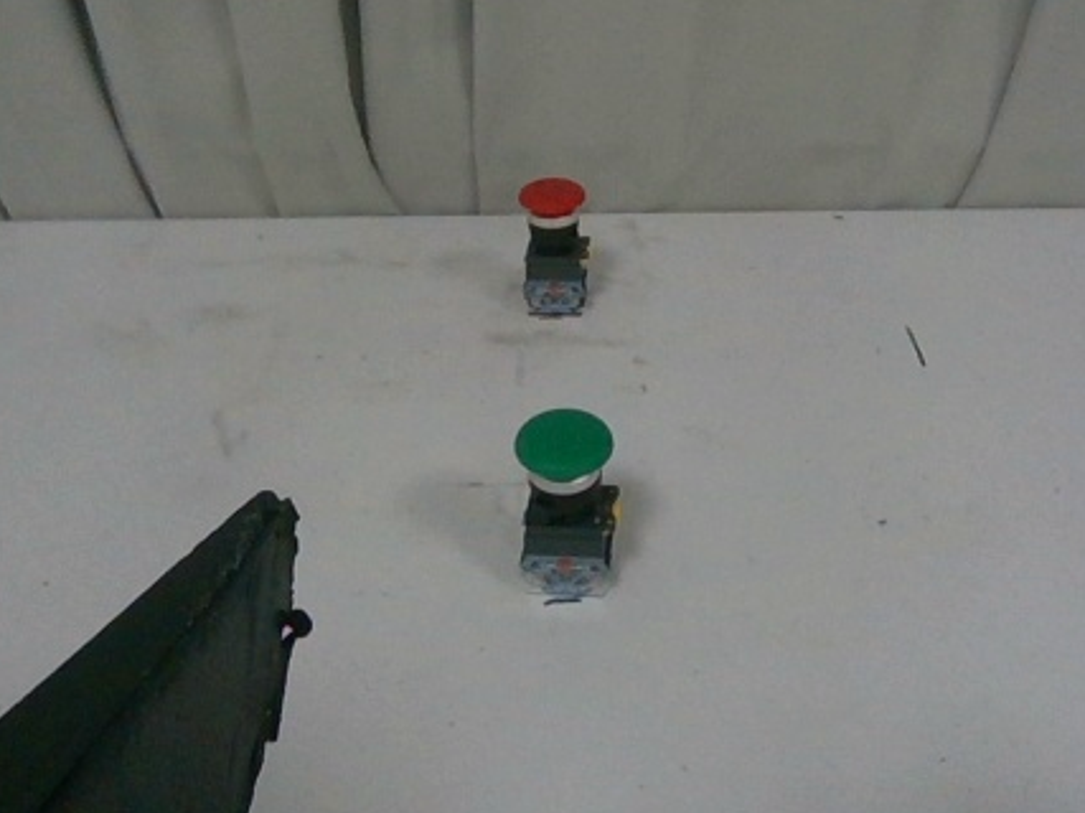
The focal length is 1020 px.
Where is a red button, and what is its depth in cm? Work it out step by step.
Pixel: (550, 199)
Endpoints: (519, 198), (585, 198)
Size in the image = 585 - 519 = 66 px
True size ~ 3.7 cm
Distance from the camera = focal length * true size / size in the image = 1020 * 3.7 / 66 = 57.2 cm
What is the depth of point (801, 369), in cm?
55.1
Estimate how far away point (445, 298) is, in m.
0.62
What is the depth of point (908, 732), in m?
0.36
